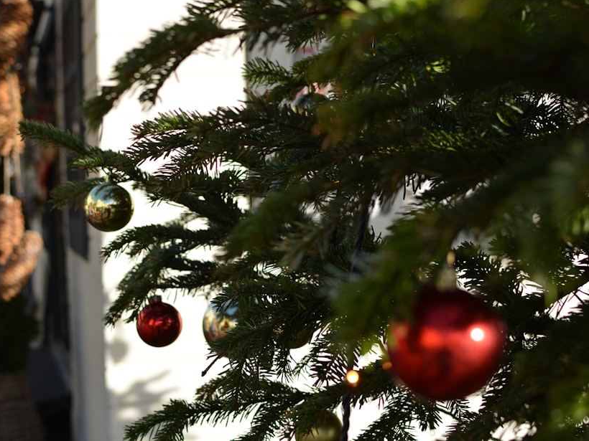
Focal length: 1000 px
Q: How far should the jaws open to grab the gold ornament ball seen at (108, 207)?
A: 5.4 centimetres.
Q: Estimate the camera's range to the gold ornament ball seen at (108, 207).
A: 111.4 centimetres.
